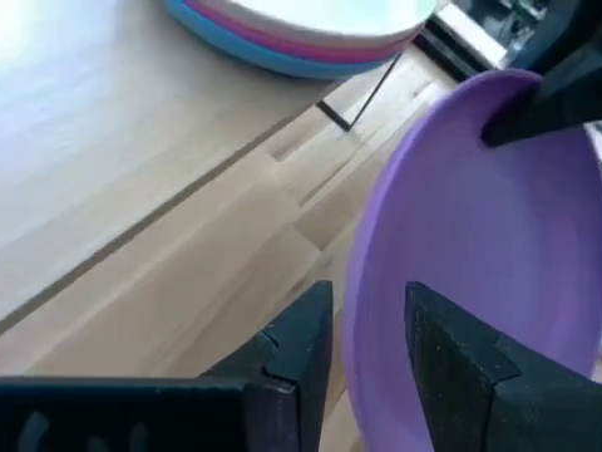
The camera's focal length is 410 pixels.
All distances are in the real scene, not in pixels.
I want to know how far point x=113, y=314 is from point x=536, y=314. That's roughly 28.3 centimetres.
Pick the nearer of point x=536, y=314 and point x=355, y=114. Point x=536, y=314, it seems.
So how far away from us is point x=363, y=407 in this picture? 13.9 centimetres from the camera.
Need depth of point x=371, y=113 from the camera. Roughly 49.4 centimetres.
distance from camera to point x=59, y=254? The depth is 17.1 centimetres.
For this image, determine the depth of point x=113, y=314. I'd say 30.4 centimetres.
What's the depth to point x=208, y=30? Close to 22.1 centimetres.
